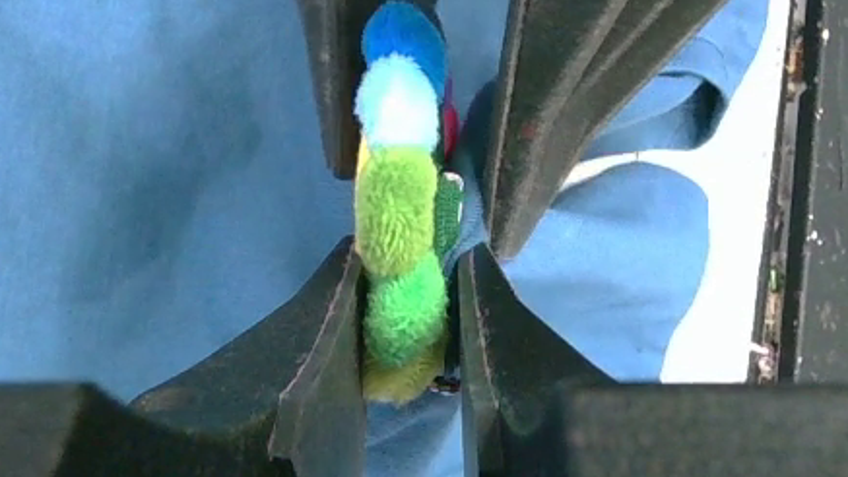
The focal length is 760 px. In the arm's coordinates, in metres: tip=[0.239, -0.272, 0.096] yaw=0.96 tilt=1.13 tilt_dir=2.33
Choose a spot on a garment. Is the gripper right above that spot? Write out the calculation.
Garment: at (80, 181)
Spot straight below the gripper: (325, 280)
Gap right in the image ≈ -0.066 m
Gap up in the image ≈ 0.025 m
Image right, in the arm's axes = (cos(yaw), sin(yaw)) = (cos(0.96), sin(0.96)) = (0.574, 0.819)
Image up, in the arm's axes = (-sin(yaw), cos(yaw)) = (-0.819, 0.574)
Move = gap right * image right + gap up * image up = -0.066 * (0.574, 0.819) + 0.025 * (-0.819, 0.574) = (-0.058, -0.040) m
Goal = tip + move = (0.239, -0.272) + (-0.058, -0.040) = (0.181, -0.312) m
Length of the move = sqrt((-0.058)^2 + (-0.040)^2) = 0.070 m
Lined up (within 0.02 m)? 0.070 >= 0.02, so no
